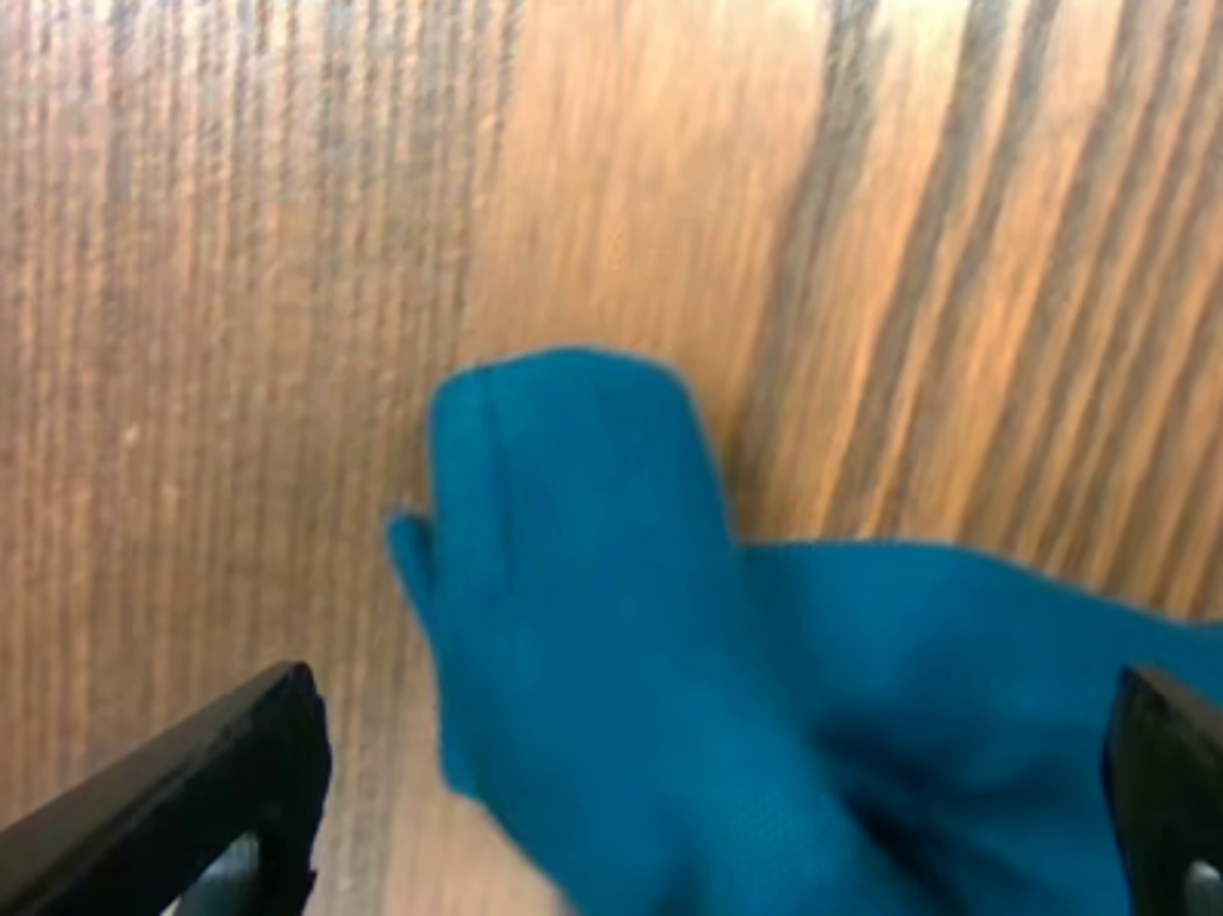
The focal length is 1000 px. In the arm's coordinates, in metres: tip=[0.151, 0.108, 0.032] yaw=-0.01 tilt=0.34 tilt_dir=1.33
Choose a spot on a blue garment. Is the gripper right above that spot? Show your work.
Blue garment: pixel (772, 730)
Going straight down, the gripper lands at: (706, 678)
Offset right in the picture ≈ 0.006 m
Offset up in the picture ≈ -0.005 m
Picture right, in the arm's axes = (cos(yaw), sin(yaw)) = (cos(-0.01), sin(-0.01)) = (1.000, -0.010)
Picture up, in the arm's axes = (-sin(yaw), cos(yaw)) = (0.010, 1.000)
Move = offset right * picture right + offset up * picture up = 0.006 * (1.000, -0.010) + (-0.005) * (0.010, 1.000) = (0.006, -0.005) m
Goal = tip + move = (0.151, 0.108) + (0.006, -0.005) = (0.157, 0.103) m
Length of the move = sqrt(0.006^2 + (-0.005)^2) = 0.008 m
Lined up (within 0.02 m)? 0.008 < 0.02, so yes
